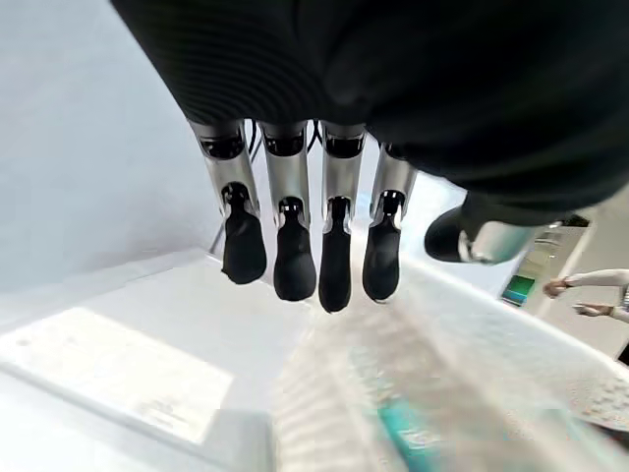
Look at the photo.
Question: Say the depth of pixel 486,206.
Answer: 0.075 m.

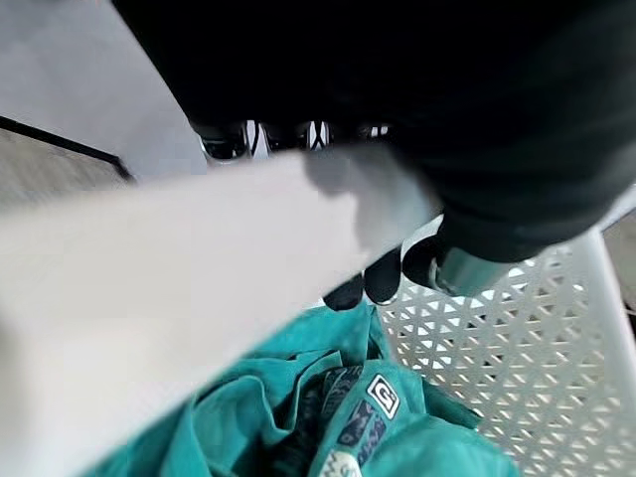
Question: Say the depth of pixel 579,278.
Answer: 0.174 m.

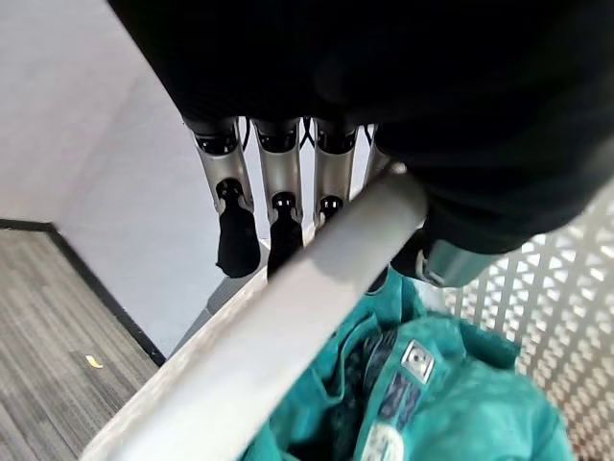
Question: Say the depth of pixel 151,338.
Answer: 1.065 m.

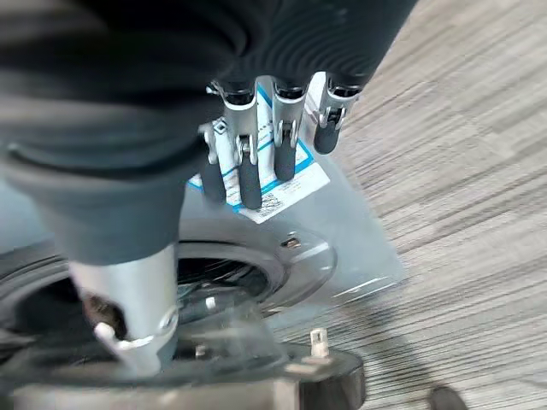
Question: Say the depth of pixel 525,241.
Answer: 0.482 m.

